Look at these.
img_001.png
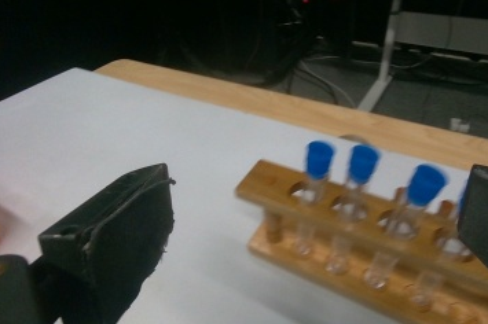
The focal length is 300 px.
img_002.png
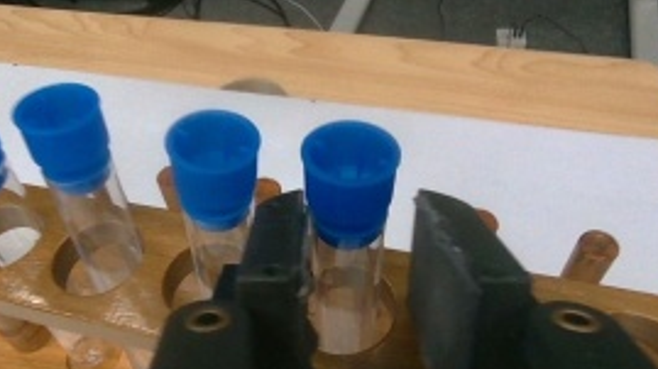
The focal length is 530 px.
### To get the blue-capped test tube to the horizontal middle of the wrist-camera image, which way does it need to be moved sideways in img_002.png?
right

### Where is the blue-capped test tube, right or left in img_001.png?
right

